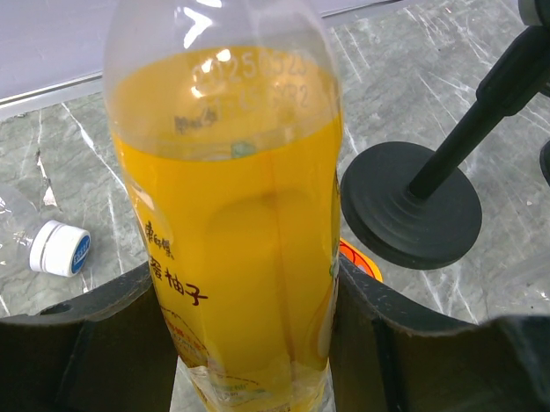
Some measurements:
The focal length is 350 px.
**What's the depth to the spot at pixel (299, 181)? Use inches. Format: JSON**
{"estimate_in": 2.7}

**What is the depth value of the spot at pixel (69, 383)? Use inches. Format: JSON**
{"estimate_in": 2.3}

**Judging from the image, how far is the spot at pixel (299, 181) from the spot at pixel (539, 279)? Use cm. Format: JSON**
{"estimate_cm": 27.2}

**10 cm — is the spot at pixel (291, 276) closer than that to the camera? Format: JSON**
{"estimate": true}

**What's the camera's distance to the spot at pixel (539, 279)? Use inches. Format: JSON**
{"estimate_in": 10.0}

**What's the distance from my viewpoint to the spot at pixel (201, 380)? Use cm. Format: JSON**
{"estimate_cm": 10.3}

